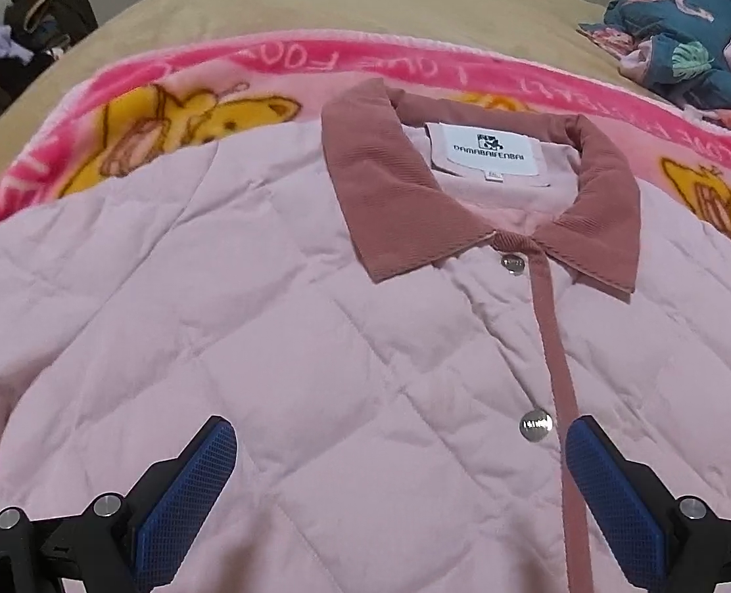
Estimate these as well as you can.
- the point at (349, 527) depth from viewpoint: 13.9cm
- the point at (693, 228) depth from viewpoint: 24.6cm
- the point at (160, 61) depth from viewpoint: 41.0cm
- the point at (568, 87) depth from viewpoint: 41.9cm
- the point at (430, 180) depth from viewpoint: 23.8cm
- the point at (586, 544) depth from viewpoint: 13.2cm
